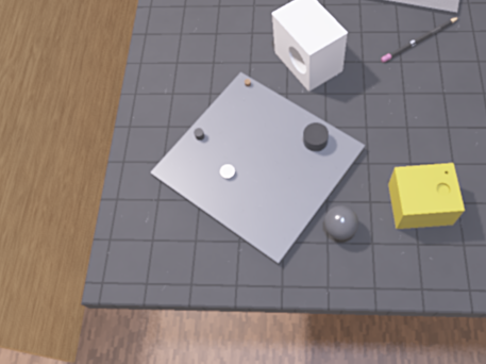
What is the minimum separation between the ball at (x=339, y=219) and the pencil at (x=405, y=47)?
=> about 9 inches
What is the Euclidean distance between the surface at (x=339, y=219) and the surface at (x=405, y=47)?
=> about 11 inches
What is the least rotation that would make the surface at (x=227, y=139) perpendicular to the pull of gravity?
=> about 0 degrees
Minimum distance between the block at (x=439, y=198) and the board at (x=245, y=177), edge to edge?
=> about 2 inches
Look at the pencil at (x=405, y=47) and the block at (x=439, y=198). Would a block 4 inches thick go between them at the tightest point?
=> yes
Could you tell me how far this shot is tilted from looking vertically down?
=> about 25 degrees
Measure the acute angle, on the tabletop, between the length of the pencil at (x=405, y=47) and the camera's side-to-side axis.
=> about 30 degrees
